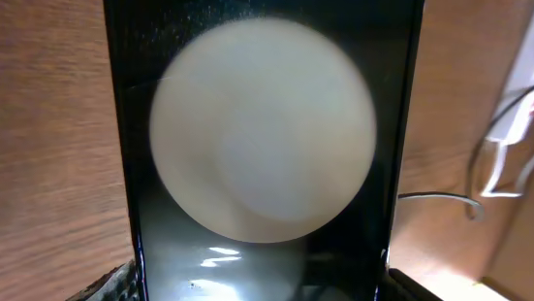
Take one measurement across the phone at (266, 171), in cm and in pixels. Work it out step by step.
True span ~ 7.1 cm
Edges: (124, 171), (398, 171)
Apparent span = 398 - 124 = 274 px
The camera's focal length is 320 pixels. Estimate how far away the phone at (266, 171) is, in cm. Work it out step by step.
Depth = focal length * true span / apparent span = 320 * 7.1 / 274 = 8.3 cm
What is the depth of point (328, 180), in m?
0.081
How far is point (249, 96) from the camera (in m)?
0.073
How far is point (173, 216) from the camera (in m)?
0.081
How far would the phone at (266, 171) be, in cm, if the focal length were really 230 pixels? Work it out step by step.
Depth = focal length * true span / apparent span = 230 * 7.1 / 274 = 6.0 cm
